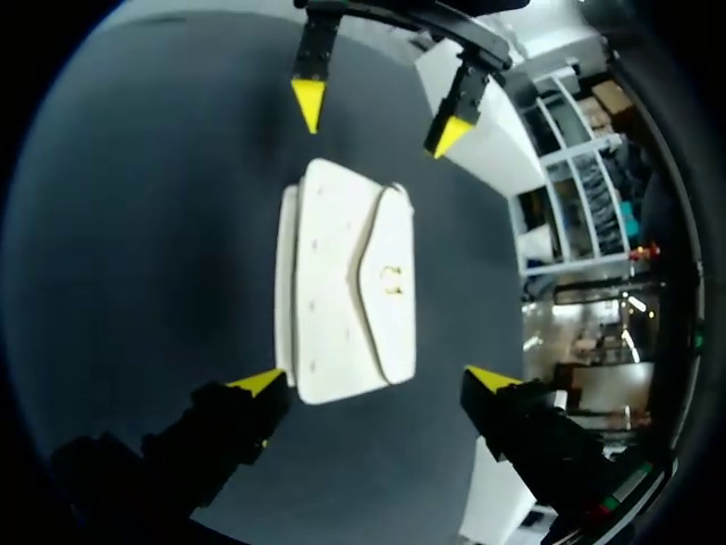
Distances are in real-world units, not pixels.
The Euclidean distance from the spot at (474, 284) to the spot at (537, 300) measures 2281 mm.
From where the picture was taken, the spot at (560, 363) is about 3114 mm away.
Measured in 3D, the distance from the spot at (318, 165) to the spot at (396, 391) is 266 mm.
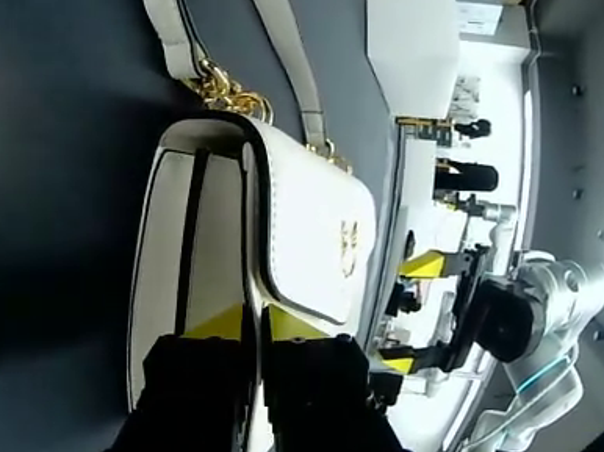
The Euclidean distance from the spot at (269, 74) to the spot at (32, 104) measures 155 mm.
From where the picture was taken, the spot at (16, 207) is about 68 mm away.
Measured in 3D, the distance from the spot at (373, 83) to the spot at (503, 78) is 5709 mm.
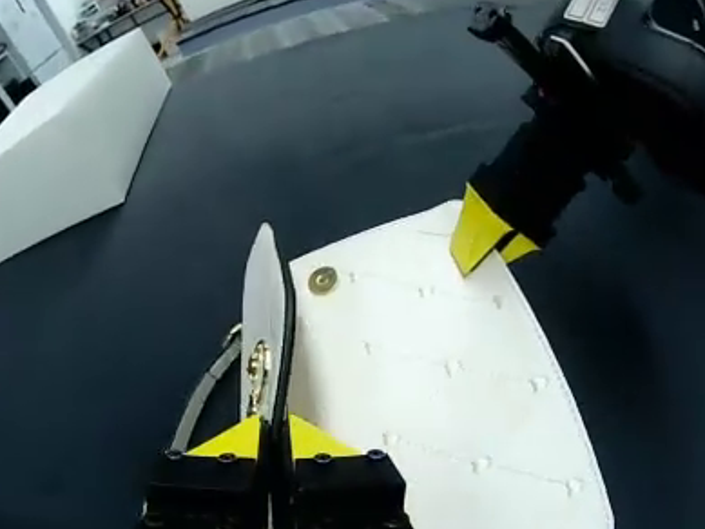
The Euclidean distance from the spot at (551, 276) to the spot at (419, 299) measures 125 mm.
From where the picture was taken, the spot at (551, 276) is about 252 mm away.
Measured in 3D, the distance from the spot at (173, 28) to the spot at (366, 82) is 5359 mm.
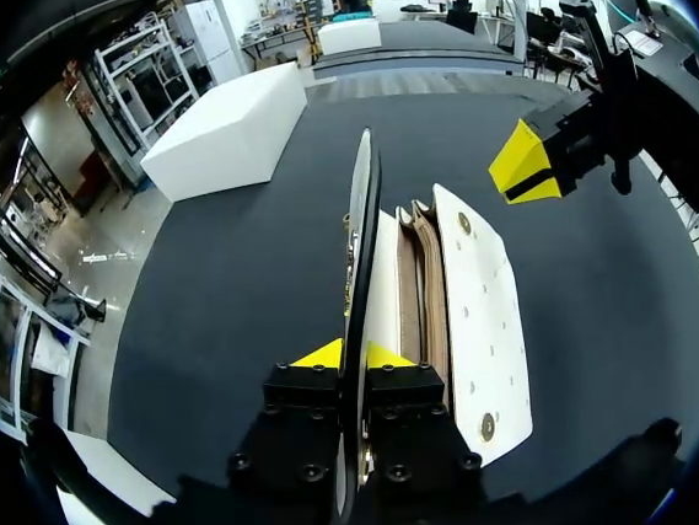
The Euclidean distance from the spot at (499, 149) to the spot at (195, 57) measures 4700 mm.
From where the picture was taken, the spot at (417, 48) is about 940 mm away.
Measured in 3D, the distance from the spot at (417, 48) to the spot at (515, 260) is 1243 mm.
